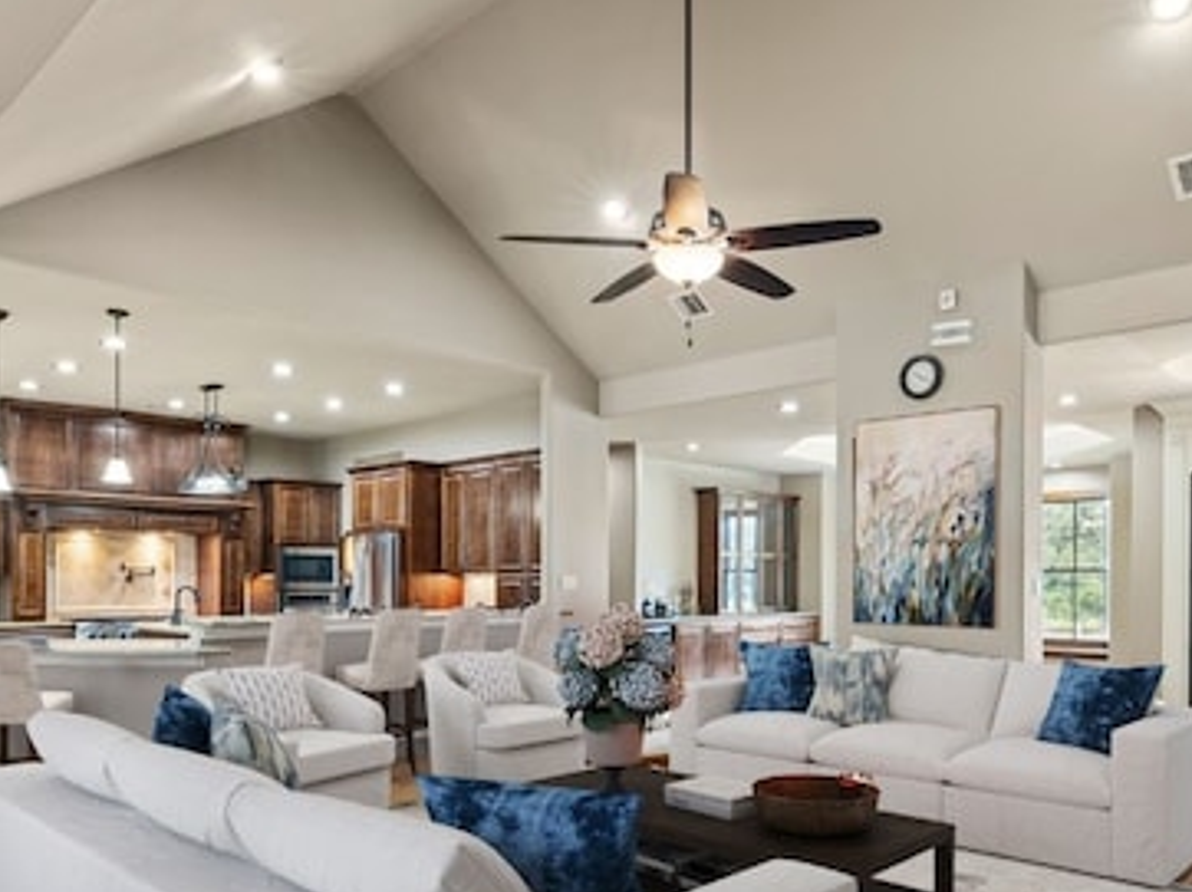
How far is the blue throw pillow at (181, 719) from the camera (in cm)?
292.2
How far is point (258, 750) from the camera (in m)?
2.887
